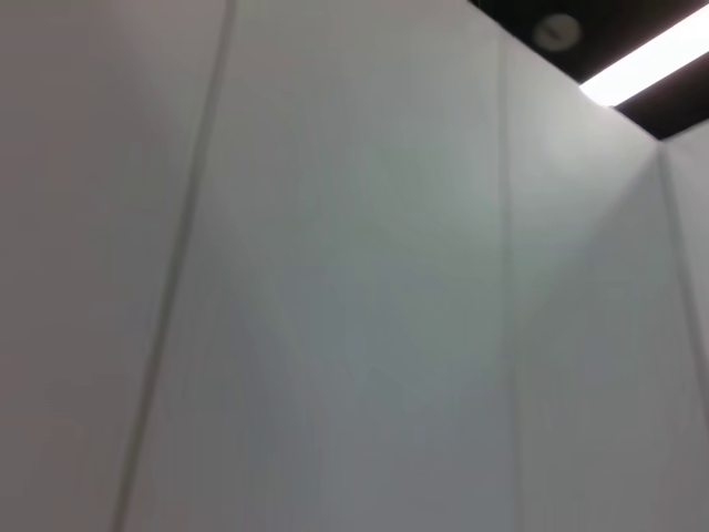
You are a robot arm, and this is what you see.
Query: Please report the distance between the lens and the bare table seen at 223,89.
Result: Bare table not found.
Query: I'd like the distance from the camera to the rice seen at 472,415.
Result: Rice not visible.
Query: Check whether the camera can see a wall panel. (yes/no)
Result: Yes.
